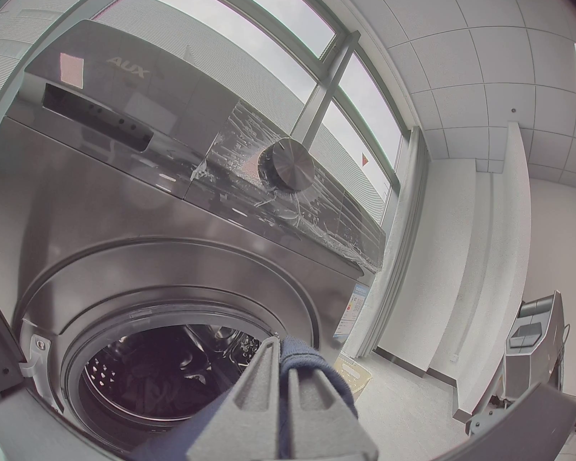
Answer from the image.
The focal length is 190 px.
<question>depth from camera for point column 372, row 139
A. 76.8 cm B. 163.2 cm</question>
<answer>B</answer>
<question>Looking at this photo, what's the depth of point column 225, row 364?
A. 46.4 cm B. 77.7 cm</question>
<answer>A</answer>
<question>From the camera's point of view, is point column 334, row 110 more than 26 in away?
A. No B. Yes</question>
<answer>B</answer>
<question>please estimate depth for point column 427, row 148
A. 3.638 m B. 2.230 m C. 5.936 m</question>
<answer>B</answer>
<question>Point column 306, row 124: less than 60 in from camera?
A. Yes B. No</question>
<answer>A</answer>
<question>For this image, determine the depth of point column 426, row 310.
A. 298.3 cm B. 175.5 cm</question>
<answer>B</answer>
